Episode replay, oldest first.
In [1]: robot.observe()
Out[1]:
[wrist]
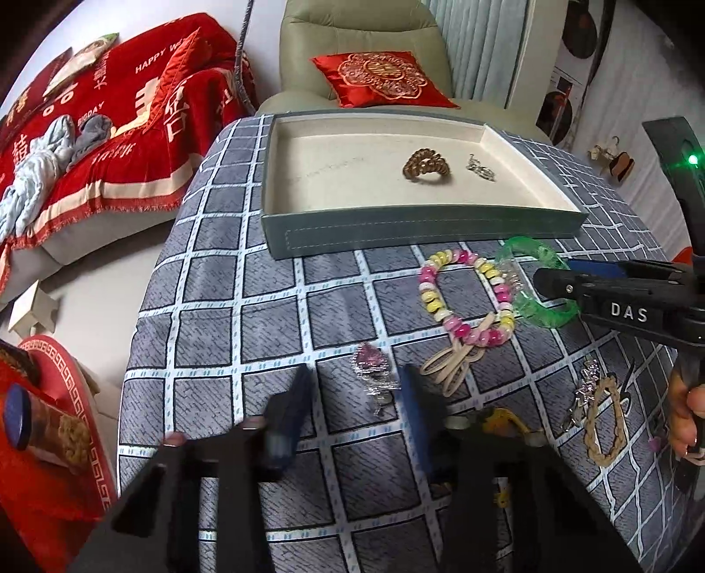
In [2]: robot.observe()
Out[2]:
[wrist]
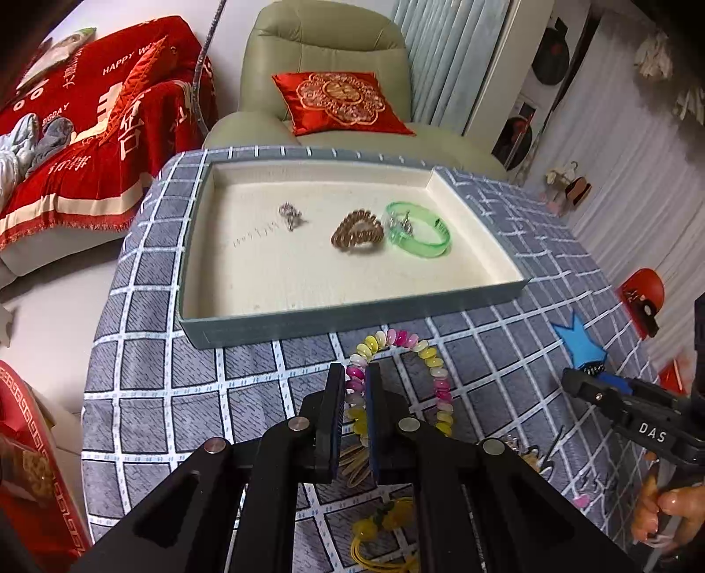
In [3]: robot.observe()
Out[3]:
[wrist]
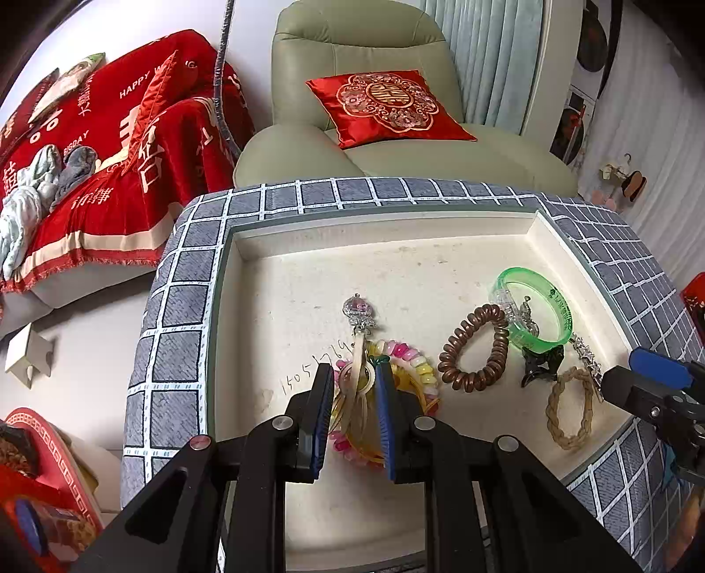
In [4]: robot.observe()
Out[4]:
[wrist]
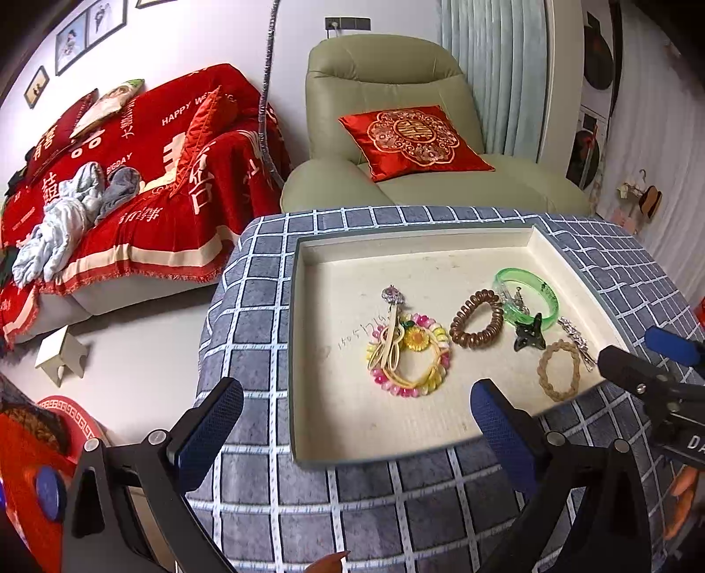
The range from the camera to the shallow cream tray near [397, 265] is 28 centimetres.
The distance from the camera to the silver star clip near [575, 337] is 19 centimetres.
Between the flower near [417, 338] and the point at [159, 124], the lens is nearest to the flower near [417, 338].
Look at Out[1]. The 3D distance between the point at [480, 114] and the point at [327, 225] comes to 94 centimetres.
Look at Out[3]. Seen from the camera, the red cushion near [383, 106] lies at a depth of 61 centimetres.
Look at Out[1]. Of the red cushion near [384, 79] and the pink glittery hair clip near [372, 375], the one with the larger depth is the red cushion.
